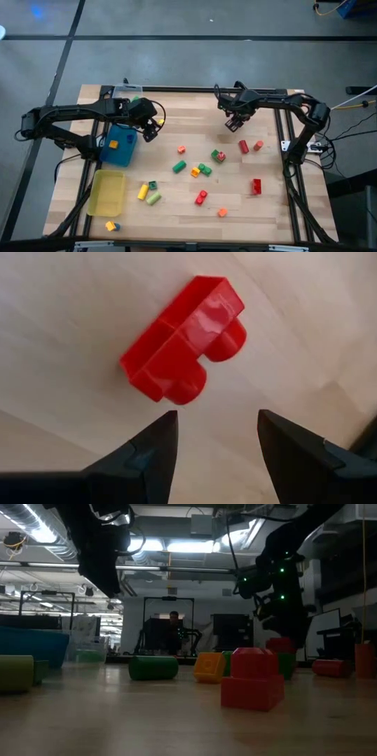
Lateral offset, tool tip to the red brick at pixel x=183, y=338? (in meters) Answer in a sentence.

It's 0.015 m left.

What's the range from the camera to the red brick at pixel x=183, y=338? (in meters) Tell me briefly.

Close to 0.113 m.

